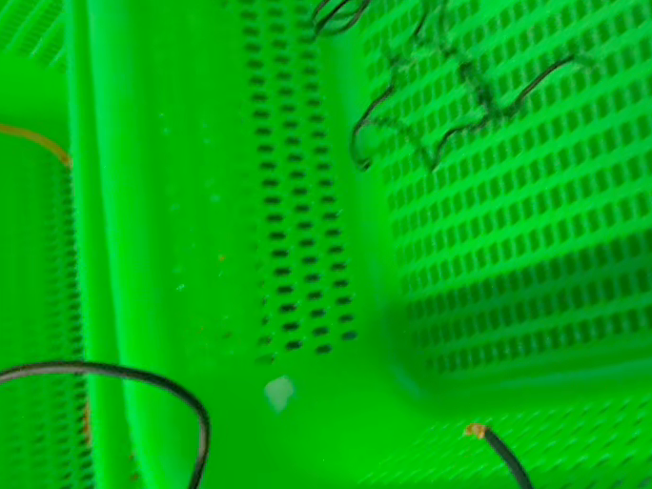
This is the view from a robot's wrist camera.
the point at (193, 385) depth estimate: 25.9 cm
depth diff the point at (297, 193) - the point at (581, 145): 8.8 cm
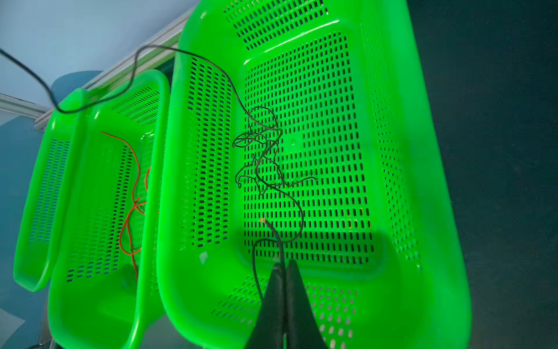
the point at (326, 253) depth estimate: 22.1 cm
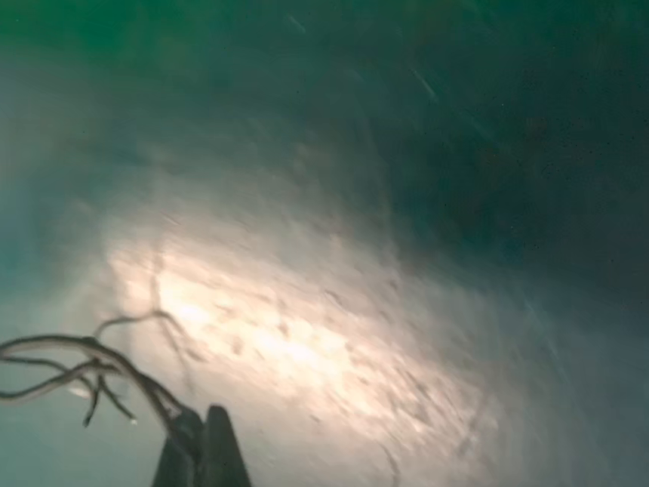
the point at (121, 267) depth estimate: 18.5 cm
